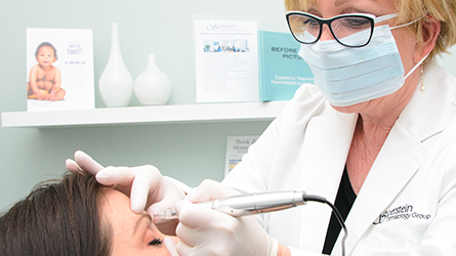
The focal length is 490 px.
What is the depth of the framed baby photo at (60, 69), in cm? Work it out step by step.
Opposite edges: (60, 28), (60, 109)
True span ≈ 33.6 cm
Span in pixels = 109 − 28 = 81 px
Depth = focal length × true span ÷ span in pixels = 490 × 33.6 ÷ 81 = 203.3 cm
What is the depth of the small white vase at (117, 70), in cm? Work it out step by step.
Opposite edges: (115, 22), (115, 106)
True span ≈ 34.9 cm
Span in pixels = 106 − 22 = 84 px
Depth = focal length × true span ÷ span in pixels = 490 × 34.9 ÷ 84 = 203.6 cm
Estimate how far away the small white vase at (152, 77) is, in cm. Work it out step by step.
Opposite edges: (151, 53), (151, 105)
True span ≈ 22.0 cm
Span in pixels = 105 − 53 = 52 px
Depth = focal length × true span ÷ span in pixels = 490 × 22.0 ÷ 52 = 207.3 cm
